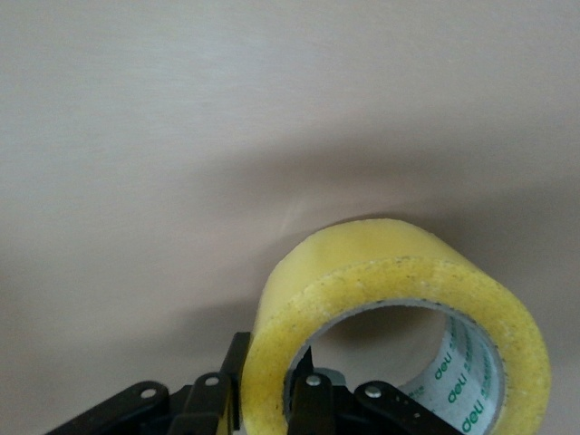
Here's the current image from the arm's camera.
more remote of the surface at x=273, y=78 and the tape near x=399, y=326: tape near x=399, y=326
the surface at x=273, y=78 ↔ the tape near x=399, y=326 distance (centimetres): 13.7
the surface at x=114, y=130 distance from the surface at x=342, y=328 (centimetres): 14.6
